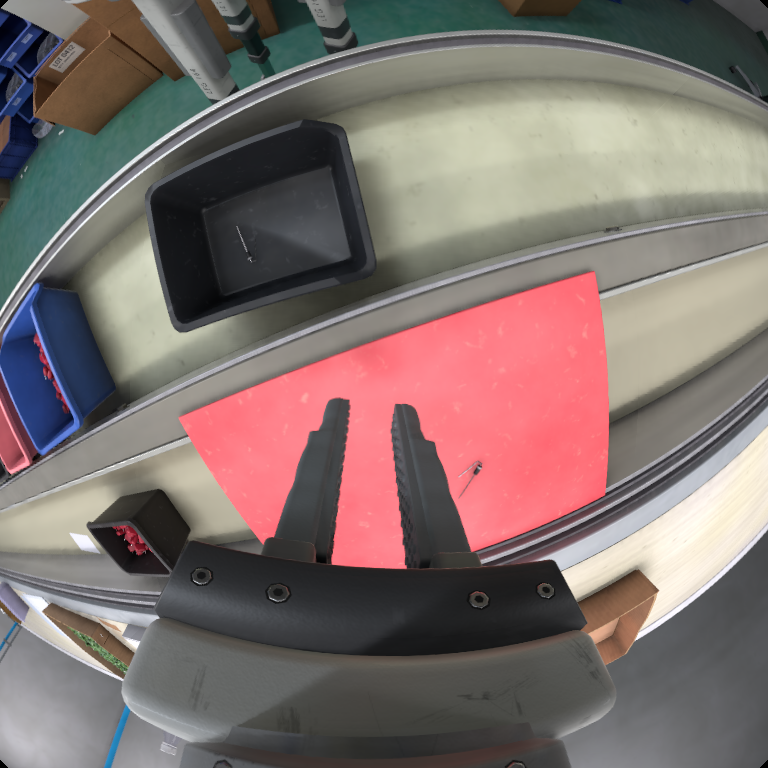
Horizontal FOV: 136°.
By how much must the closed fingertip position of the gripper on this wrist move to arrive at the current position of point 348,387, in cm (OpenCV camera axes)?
(-1.6, -1.4, 4.4)

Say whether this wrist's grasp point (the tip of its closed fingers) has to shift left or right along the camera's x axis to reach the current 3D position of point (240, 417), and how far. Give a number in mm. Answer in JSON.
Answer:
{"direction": "left", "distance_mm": 96}

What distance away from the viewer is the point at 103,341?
266 millimetres

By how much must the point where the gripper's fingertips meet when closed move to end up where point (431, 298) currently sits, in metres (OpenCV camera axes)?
(0.037, -0.071, 0.031)

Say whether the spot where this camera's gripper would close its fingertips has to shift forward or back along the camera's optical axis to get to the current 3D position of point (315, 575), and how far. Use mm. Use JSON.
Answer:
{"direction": "back", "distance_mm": 115}

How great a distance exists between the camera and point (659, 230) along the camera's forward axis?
0.593ft

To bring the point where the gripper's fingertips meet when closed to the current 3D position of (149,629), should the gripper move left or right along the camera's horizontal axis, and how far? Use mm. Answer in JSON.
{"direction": "left", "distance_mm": 32}

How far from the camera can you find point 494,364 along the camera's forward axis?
21.0 centimetres

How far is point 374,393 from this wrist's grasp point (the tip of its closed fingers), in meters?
0.047

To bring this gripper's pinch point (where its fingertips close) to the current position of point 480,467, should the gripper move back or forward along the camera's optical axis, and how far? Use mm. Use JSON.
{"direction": "forward", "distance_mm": 66}

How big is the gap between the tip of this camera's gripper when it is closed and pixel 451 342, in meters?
0.075

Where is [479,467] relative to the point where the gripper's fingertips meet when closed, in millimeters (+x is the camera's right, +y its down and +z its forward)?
(79, 47, 66)

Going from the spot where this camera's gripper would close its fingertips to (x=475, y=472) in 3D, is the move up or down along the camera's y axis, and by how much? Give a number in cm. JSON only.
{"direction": "down", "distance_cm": 5.1}

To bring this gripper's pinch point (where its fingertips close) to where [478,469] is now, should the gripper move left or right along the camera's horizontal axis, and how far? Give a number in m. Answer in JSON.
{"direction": "right", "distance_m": 0.079}

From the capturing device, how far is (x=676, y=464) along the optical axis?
0.247 metres

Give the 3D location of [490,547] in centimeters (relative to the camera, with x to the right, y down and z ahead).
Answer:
(10.2, 15.7, 27.2)

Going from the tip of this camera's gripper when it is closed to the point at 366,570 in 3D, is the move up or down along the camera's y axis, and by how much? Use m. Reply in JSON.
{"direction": "down", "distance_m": 0.020}
